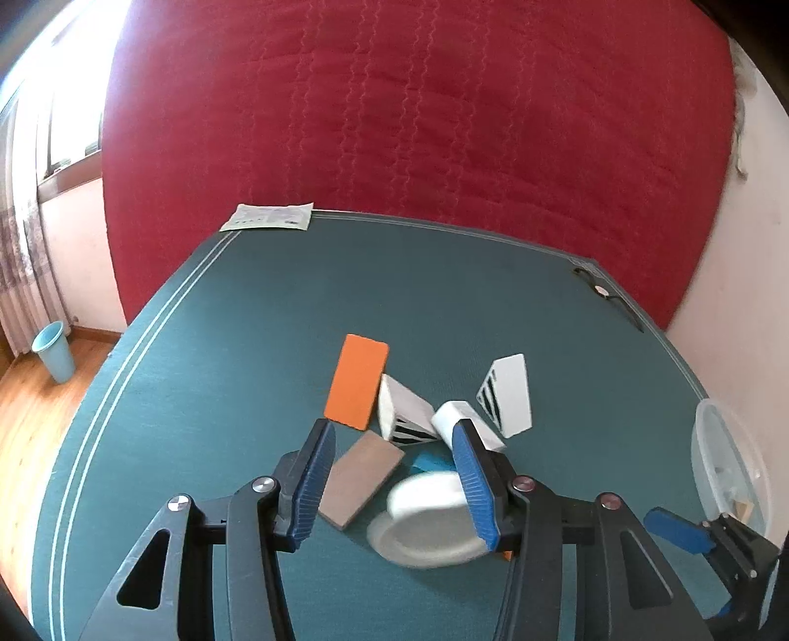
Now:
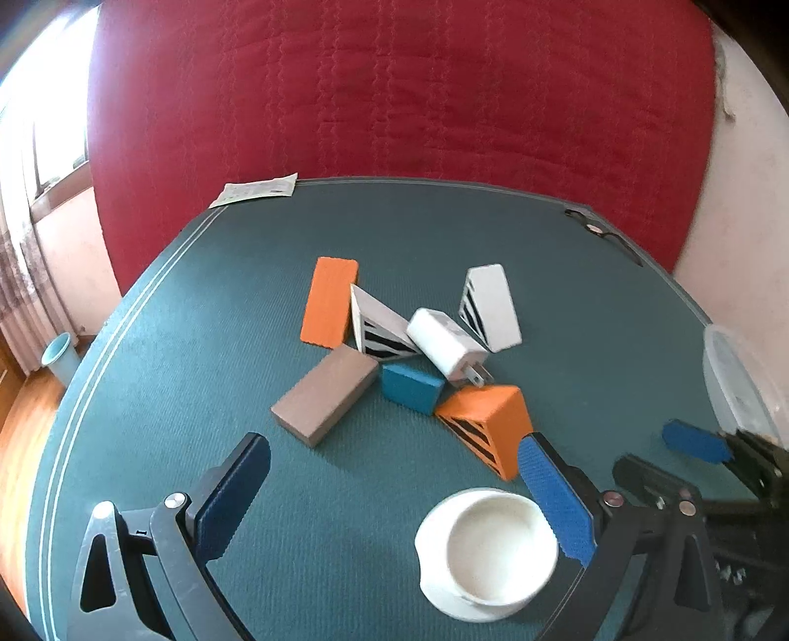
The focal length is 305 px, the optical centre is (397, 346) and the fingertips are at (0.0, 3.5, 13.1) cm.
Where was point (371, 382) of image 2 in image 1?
[396, 470]
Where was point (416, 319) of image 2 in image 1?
[442, 411]
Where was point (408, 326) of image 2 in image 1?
[433, 416]
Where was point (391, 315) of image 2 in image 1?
[418, 403]
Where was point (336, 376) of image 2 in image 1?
[365, 467]
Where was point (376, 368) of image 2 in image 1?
[401, 458]
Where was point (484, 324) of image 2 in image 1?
[501, 410]
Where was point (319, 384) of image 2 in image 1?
[349, 473]
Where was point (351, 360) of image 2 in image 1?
[379, 450]
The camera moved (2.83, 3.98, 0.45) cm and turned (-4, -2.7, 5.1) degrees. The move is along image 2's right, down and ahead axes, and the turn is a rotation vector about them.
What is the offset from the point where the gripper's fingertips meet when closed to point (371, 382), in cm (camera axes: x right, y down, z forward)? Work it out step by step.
Same point in image 1: (396, 470)
Lens distortion: too large to triangulate
Depth by eye ≈ 17.1 cm
Right of the camera = (x − centre x) × depth / focal length = (371 − 397) × 17.1 / 305 = -1.5 cm
Down from the camera = (y − centre y) × depth / focal length = (382 − 346) × 17.1 / 305 = 2.0 cm
Offset = (right, down, depth) − fingertips = (-1.5, 2.0, 17.1) − (0.0, 3.5, 13.1) = (-1.5, -1.5, 4.0) cm
Between the fingers? no
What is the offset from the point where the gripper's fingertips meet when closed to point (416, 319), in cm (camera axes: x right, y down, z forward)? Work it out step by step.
Same point in image 1: (442, 411)
Lens distortion: small
Corrected for the turn = (442, 411) rotated by (4, 2.7, -5.1) degrees = (461, 385)
Shift in y = 385 − 319 = 66 px
Pixels from centre = 385 − 346 = 39 px
Depth = (focal length × move down − pixels from centre × move ahead) / shift = (305 × 3.98 − 39 × 0.45) / 66 = (1213.9 − 17.55) / 66 = 1196.35 / 66 = 18.1 cm
Right of the camera = (x − centre x) × depth / focal length = (416 − 397) × 18.1 / 305 = 1.1 cm
Down from the camera = (y − centre y) × depth / focal length = (319 − 346) × 18.1 / 305 = -1.6 cm
Offset = (right, down, depth) − fingertips = (1.1, -1.6, 18.1) − (0.0, 3.5, 13.1) = (1.1, -5.1, 5.0) cm
Between the fingers? no
